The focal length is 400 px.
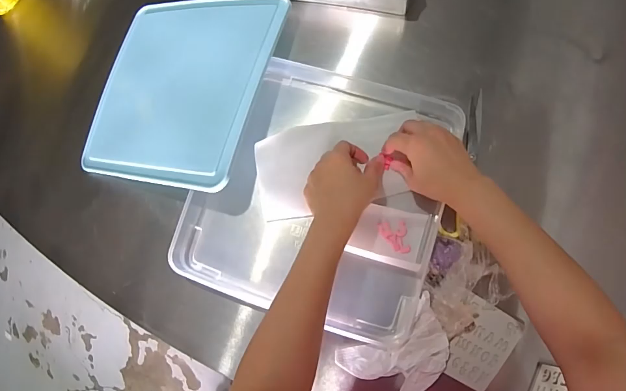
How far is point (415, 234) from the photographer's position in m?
0.473

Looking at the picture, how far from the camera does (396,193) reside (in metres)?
0.481

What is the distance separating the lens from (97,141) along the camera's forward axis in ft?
1.802

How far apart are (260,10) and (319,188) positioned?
278 millimetres

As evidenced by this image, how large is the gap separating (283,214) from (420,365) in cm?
24.2

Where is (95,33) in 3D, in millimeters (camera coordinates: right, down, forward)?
(-523, -367, 783)

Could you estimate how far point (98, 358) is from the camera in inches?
53.27

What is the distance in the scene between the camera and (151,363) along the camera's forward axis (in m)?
1.304

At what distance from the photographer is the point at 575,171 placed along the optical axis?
1.466 meters

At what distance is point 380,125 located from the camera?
1.664ft

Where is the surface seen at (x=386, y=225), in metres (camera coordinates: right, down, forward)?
(0.089, 0.037, 0.479)

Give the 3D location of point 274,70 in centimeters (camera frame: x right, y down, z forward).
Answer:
(-5.5, -16.9, 52.9)

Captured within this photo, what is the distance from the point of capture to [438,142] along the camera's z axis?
405mm

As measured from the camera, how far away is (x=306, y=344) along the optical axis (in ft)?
1.198
